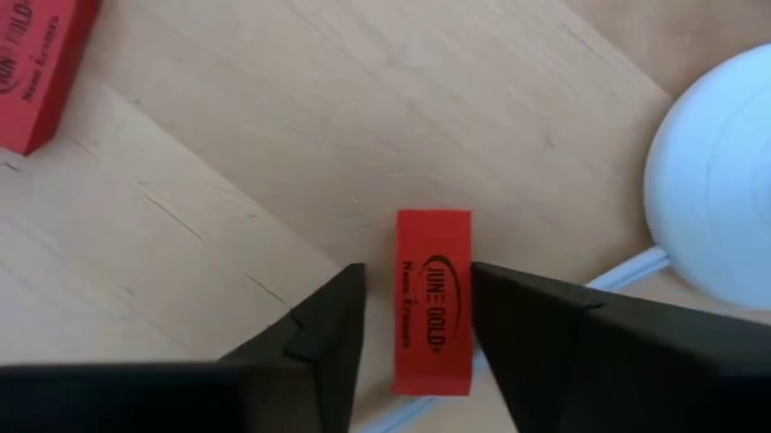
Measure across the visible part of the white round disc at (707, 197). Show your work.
True size: about 5.6 cm
Edges: (707, 73), (707, 292)
Size in pixels = 292 - 73 = 219 px
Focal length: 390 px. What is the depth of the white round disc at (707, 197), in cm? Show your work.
Depth = focal length * true size / size in pixels = 390 * 5.6 / 219 = 10.0 cm
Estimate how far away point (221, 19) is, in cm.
9.5
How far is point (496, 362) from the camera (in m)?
0.09
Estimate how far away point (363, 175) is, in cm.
10.0
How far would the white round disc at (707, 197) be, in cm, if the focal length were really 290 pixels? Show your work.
Depth = focal length * true size / size in pixels = 290 * 5.6 / 219 = 7.4 cm
